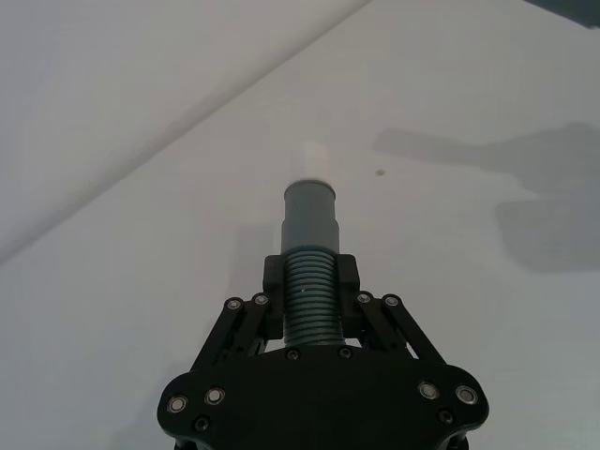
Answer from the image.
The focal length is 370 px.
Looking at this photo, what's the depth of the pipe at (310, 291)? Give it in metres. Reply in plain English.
From where the picture was taken, the pipe at (310, 291) is about 0.148 metres away.

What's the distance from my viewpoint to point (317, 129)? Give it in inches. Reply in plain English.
The distance from the camera to point (317, 129) is 11.5 inches.

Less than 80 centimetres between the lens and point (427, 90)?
yes

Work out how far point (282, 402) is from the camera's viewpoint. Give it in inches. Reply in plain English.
The estimated depth of point (282, 402) from the camera is 3.7 inches.

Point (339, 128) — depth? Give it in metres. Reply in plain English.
The depth of point (339, 128) is 0.292 metres.

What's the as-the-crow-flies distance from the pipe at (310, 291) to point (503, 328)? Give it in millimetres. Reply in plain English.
Straight-line distance, the pipe at (310, 291) to point (503, 328): 110 millimetres.

